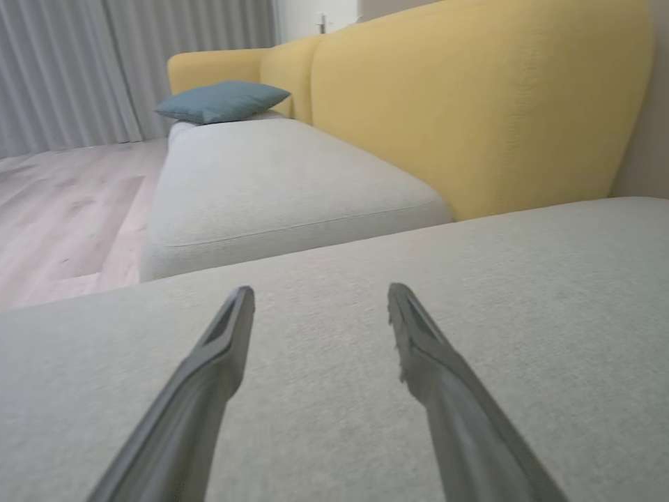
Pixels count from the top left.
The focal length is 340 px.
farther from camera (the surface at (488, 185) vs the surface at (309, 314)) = the surface at (488, 185)
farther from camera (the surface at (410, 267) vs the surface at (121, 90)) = the surface at (121, 90)
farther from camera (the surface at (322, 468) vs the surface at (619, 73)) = the surface at (619, 73)
